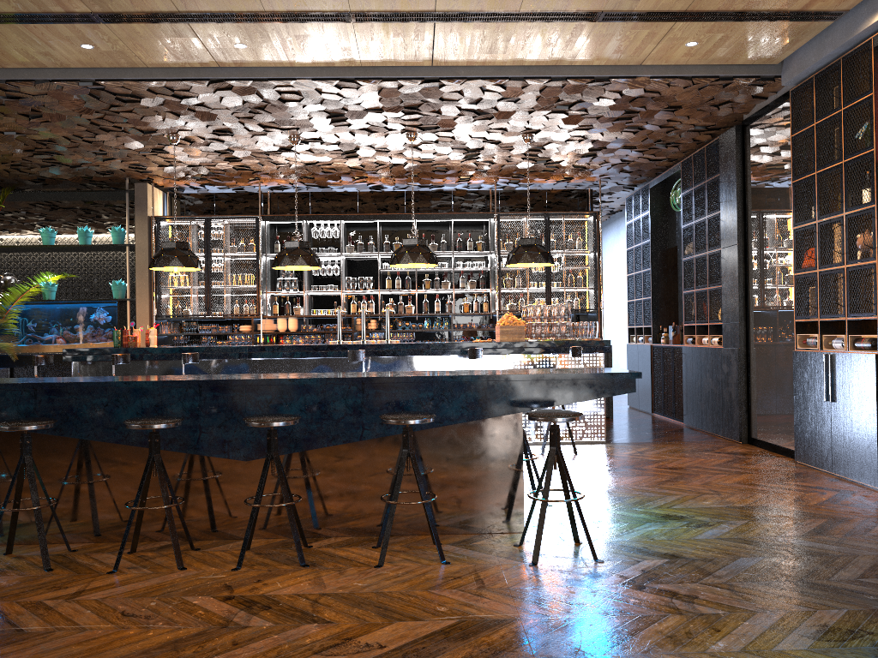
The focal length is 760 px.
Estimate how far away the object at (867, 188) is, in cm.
618.3
